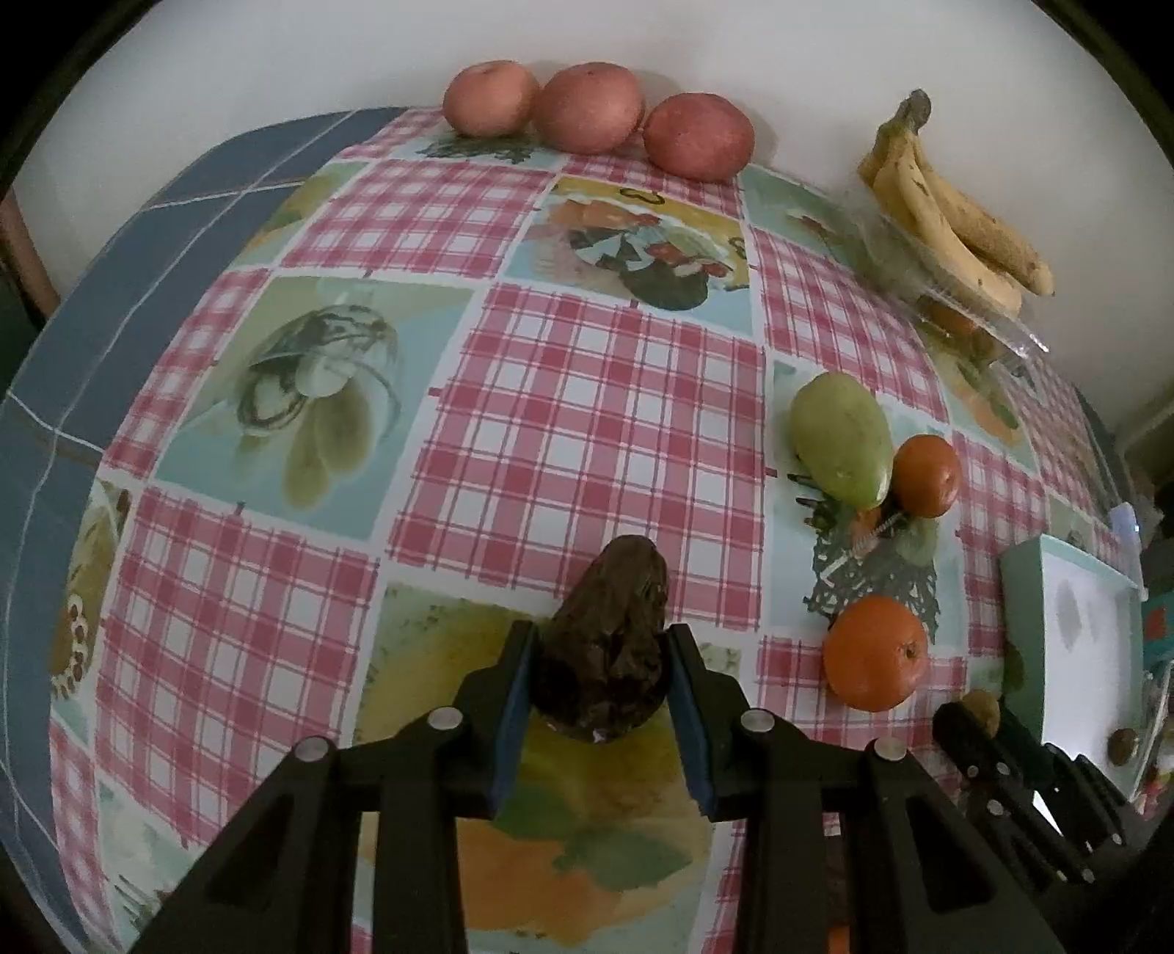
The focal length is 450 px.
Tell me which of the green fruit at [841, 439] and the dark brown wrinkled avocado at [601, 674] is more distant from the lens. Between the green fruit at [841, 439] and the dark brown wrinkled avocado at [601, 674], the greater distance from the camera belongs to the green fruit.
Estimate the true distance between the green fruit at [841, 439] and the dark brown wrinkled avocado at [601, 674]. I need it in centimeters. The distance separating the green fruit at [841, 439] and the dark brown wrinkled avocado at [601, 674] is roughly 11.5 centimeters.
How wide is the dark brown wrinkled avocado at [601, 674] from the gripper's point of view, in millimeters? Measured across, the dark brown wrinkled avocado at [601, 674] comes to 28 millimeters.
